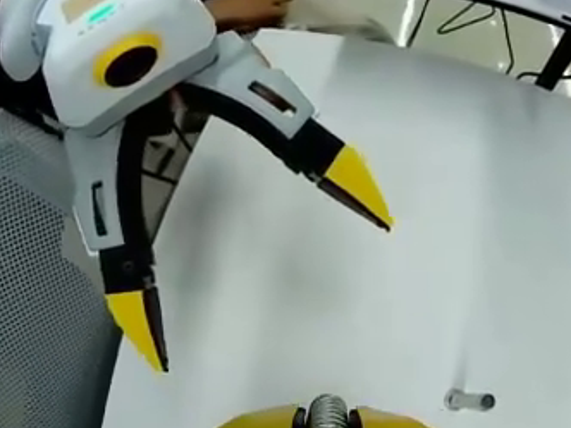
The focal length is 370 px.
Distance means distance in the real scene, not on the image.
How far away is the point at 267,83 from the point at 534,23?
7.882 ft

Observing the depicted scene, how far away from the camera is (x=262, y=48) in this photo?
411mm

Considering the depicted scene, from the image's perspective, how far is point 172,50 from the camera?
133 mm

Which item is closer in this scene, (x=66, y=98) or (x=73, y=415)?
(x=66, y=98)

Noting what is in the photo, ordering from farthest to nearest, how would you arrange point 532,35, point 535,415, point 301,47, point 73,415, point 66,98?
point 532,35
point 301,47
point 73,415
point 535,415
point 66,98

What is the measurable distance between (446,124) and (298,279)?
218mm

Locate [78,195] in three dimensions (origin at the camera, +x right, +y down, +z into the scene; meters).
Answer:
(-0.106, -0.012, 0.165)

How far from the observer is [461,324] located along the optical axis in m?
0.25

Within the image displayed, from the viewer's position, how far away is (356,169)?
0.587 ft

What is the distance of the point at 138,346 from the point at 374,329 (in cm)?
17.0

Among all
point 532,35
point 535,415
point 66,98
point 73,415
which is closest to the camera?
point 66,98

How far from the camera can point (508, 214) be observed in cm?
29.1

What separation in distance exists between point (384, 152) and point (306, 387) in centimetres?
21.8

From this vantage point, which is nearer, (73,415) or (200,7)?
(200,7)

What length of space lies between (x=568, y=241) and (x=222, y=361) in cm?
33.2

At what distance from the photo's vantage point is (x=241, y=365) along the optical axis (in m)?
0.25

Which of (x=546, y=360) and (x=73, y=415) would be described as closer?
(x=546, y=360)

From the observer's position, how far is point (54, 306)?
24.7 centimetres

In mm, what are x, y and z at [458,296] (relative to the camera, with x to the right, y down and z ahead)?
(137, 64, 262)

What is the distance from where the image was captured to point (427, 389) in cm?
23.3

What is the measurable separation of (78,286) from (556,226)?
0.44 metres

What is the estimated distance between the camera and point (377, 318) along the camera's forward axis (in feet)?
0.86

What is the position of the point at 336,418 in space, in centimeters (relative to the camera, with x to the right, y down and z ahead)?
(1.7, 7.2, 11.3)
